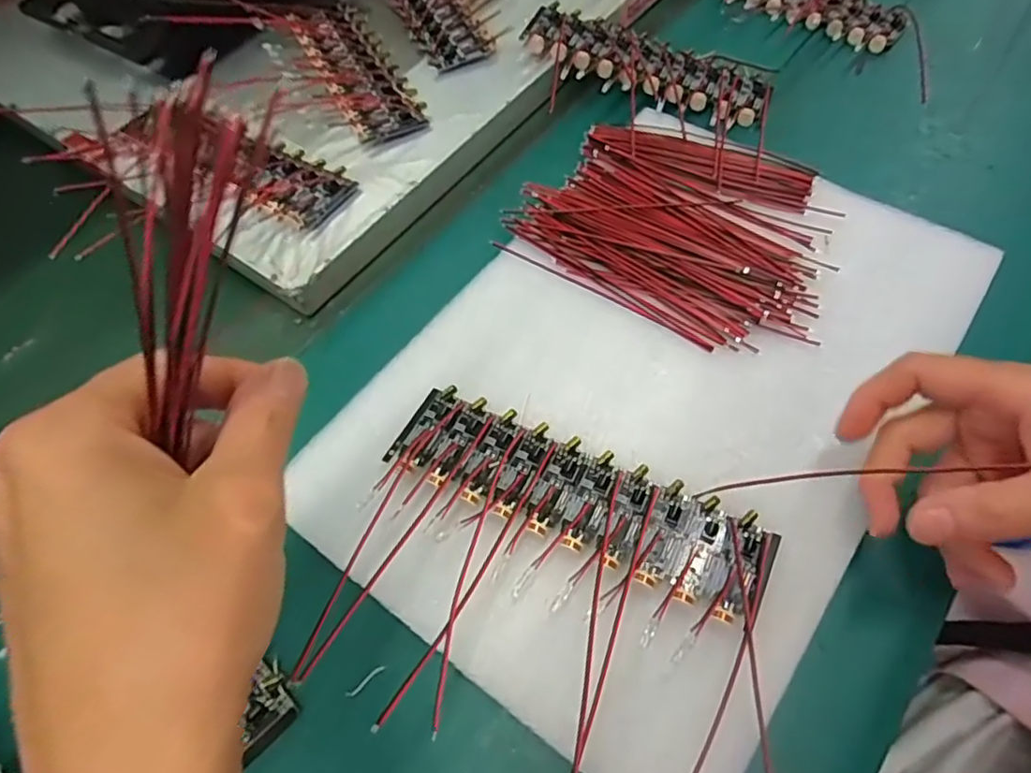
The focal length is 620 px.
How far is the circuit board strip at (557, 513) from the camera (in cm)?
25.8
